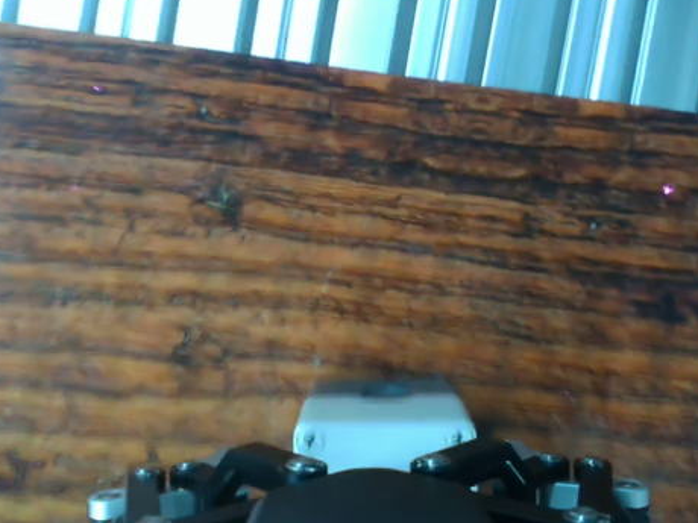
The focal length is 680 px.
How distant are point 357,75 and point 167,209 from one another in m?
0.120

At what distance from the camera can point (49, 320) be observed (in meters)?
0.364

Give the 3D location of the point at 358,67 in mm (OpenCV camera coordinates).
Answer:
(5, -101, 355)

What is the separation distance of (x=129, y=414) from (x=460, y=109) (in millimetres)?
234

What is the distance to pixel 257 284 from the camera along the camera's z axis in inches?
14.16

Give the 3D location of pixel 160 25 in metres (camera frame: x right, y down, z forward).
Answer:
(-0.097, -0.122, 0.358)

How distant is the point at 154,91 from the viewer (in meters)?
0.357

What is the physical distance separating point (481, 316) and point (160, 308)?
168 millimetres

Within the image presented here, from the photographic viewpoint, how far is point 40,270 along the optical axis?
363 millimetres

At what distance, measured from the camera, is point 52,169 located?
36.0 centimetres

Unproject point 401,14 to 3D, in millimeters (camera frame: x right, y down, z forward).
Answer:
(27, -128, 353)

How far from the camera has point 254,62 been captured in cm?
35.5

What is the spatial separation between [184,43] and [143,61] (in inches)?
0.90

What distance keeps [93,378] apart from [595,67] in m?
0.307

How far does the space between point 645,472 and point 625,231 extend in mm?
128

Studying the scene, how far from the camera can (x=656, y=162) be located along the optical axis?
35.0cm

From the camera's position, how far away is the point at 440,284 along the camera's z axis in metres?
0.356

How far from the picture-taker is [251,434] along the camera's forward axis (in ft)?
1.189
